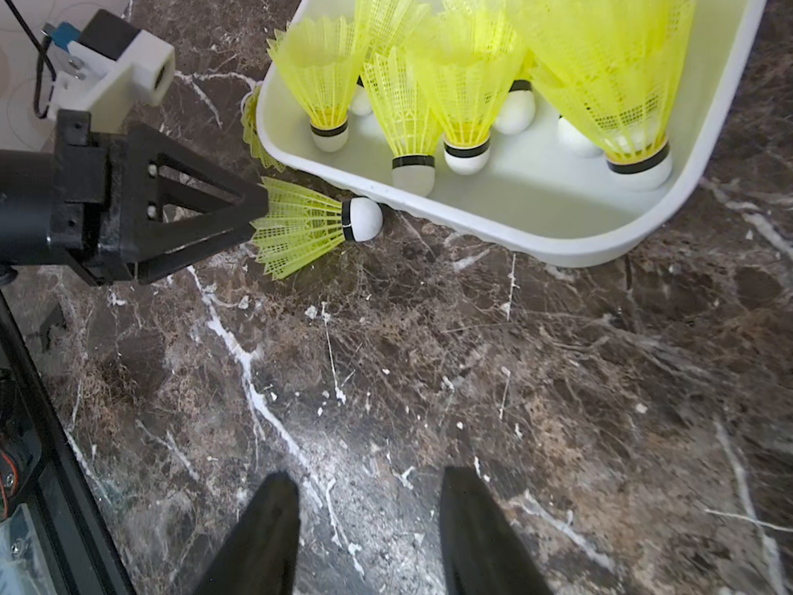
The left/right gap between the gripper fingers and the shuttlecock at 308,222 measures 0.041 metres to the left.
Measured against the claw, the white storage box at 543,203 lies right.
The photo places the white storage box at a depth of 0.246 metres.
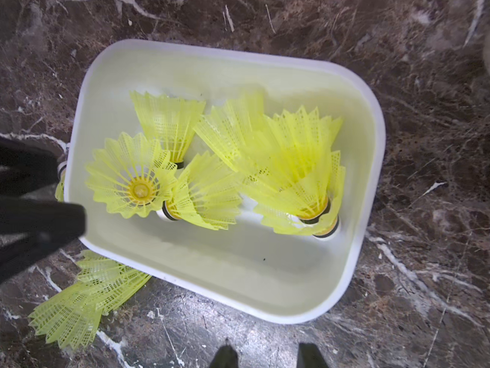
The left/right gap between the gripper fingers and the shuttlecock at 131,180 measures 0.119 metres to the left.
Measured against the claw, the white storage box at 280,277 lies right.
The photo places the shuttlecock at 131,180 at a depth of 0.216 metres.
